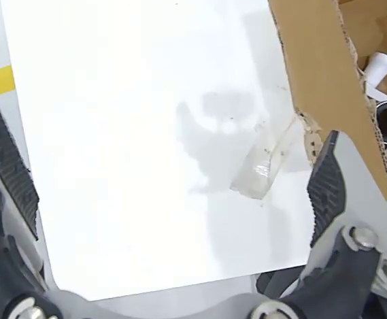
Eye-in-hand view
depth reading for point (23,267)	0.077 m.
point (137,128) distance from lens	0.482 m.
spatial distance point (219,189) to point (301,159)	0.118 m.
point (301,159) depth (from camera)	0.471 m.
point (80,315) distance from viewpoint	0.065 m.
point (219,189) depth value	0.480 m.
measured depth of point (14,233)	0.084 m.
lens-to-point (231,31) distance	0.466 m.
